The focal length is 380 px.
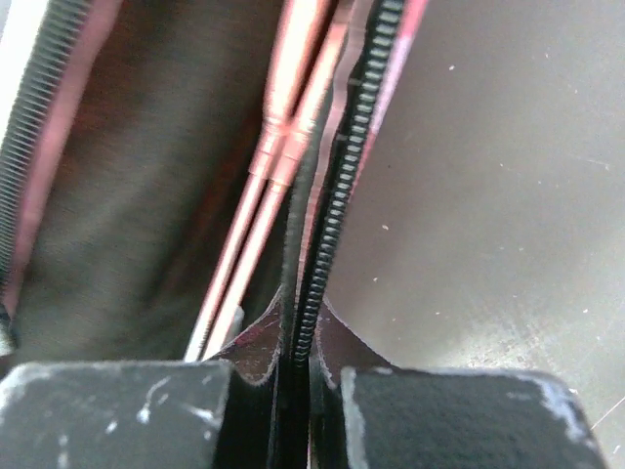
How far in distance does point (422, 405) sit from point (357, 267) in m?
0.224

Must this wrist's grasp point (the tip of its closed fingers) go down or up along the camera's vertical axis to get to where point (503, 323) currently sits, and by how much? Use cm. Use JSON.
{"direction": "down", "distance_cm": 3.2}

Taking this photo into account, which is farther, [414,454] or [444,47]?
[444,47]

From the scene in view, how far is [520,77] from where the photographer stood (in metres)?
0.222

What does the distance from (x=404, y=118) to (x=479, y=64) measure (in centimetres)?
5.3

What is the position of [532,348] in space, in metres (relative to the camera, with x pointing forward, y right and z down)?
(0.224, 0.130, 0.065)

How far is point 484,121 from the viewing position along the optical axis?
0.751 feet

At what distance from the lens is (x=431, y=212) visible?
0.240 m

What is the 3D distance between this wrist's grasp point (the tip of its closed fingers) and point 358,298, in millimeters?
114

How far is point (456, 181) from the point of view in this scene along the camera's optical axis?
23.5cm

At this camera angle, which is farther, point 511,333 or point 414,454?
point 511,333

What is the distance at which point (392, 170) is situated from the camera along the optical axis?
246 mm

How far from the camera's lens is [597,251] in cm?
21.3

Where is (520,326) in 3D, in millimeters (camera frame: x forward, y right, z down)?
(226, 124, 53)

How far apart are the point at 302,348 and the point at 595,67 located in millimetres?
235

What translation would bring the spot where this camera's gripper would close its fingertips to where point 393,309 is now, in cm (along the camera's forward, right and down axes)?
(10.0, 5.6, 2.6)

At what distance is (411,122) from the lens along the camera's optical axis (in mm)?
242

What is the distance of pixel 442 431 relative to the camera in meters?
0.030

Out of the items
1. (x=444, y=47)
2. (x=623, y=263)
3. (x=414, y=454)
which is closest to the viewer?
(x=414, y=454)

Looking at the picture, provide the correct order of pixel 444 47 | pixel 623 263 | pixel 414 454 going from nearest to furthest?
1. pixel 414 454
2. pixel 623 263
3. pixel 444 47

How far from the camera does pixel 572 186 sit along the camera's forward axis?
0.216 m

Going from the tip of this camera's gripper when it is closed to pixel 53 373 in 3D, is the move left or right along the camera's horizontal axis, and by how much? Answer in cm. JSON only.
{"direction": "left", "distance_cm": 2.0}

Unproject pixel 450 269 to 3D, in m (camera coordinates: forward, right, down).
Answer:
(0.237, 0.086, 0.019)

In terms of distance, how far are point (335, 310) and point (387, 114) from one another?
133 millimetres

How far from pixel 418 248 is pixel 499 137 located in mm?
82

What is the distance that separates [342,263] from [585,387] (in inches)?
6.22
